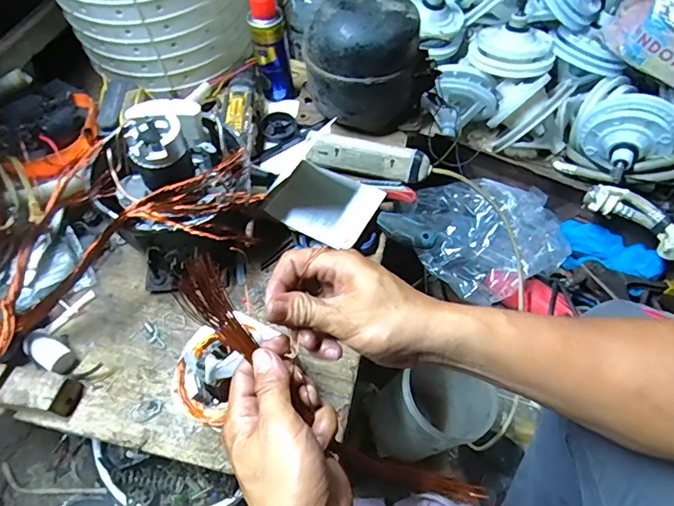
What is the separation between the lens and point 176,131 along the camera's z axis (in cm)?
49.3

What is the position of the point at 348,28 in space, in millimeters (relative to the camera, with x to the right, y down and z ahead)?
(15, -285, 598)

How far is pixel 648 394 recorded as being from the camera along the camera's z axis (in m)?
0.316

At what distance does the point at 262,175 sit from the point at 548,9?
562mm

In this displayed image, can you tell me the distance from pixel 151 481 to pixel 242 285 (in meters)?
0.346

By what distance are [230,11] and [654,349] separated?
71.5 centimetres

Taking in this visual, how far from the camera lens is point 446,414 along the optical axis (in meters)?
0.751

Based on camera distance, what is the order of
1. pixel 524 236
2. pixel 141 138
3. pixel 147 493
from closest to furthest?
pixel 141 138 < pixel 147 493 < pixel 524 236

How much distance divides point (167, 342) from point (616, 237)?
2.405 ft

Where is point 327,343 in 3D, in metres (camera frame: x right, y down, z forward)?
(-0.007, 0.069, 0.360)

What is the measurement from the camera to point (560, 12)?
78.5cm

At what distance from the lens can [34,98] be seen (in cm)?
69.8

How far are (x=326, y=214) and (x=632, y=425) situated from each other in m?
0.400

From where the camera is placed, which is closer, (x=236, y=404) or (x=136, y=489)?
(x=236, y=404)

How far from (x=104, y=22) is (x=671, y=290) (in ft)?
3.207

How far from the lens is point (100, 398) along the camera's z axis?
0.526m

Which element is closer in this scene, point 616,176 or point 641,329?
point 641,329

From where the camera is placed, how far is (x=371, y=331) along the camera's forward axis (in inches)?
12.95

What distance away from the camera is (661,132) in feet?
2.394

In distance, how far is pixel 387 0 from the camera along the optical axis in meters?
0.609

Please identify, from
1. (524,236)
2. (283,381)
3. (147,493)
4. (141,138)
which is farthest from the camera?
(524,236)

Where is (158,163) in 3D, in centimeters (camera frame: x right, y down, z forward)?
(-18.6, -9.4, 49.2)

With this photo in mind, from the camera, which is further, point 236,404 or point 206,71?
point 206,71
